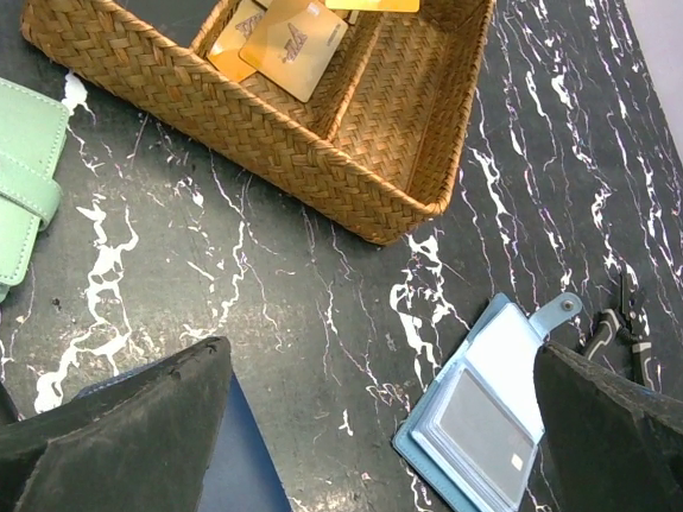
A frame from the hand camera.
To reach the card at column 295, row 40 in this image, which way should the basket at column 396, row 133 go vertically?

up

The gripper stays where it is. In which sideways direction in the picture should the card at column 295, row 40 be moved to line up with it?

right

